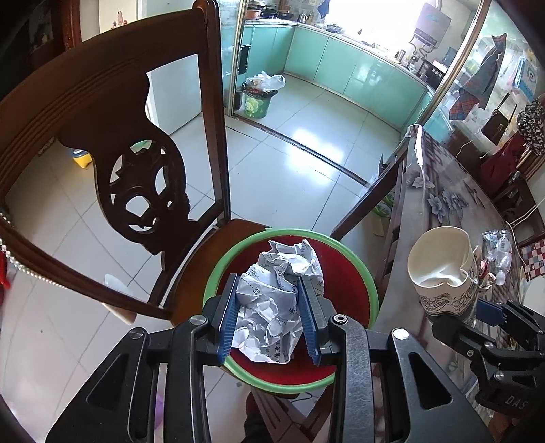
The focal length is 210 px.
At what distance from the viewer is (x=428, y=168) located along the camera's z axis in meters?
0.37

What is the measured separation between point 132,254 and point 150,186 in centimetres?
80.9

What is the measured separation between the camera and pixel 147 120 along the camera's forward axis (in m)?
0.22

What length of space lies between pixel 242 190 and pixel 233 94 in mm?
837

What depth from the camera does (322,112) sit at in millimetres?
1775

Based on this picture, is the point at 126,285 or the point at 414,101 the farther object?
the point at 414,101

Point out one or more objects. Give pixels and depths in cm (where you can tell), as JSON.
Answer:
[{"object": "carved wooden chair", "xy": [112, 143], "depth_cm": 18.9}, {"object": "clear plastic bottle", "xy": [501, 252]}]

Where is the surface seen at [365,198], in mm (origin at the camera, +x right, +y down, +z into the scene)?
(413, -111, 818)

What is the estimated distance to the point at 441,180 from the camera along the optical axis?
36.3cm

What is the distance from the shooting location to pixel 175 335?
0.07 metres

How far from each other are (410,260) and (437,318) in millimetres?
46

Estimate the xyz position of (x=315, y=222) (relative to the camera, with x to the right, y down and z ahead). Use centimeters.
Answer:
(25.9, -1.3, 114.0)

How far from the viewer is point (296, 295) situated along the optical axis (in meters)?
0.11

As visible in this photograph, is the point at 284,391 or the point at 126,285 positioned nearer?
the point at 284,391

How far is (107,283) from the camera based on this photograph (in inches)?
11.67

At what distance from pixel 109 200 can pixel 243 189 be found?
963 millimetres

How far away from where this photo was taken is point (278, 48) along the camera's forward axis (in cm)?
168.2

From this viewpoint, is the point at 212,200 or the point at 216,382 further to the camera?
the point at 212,200
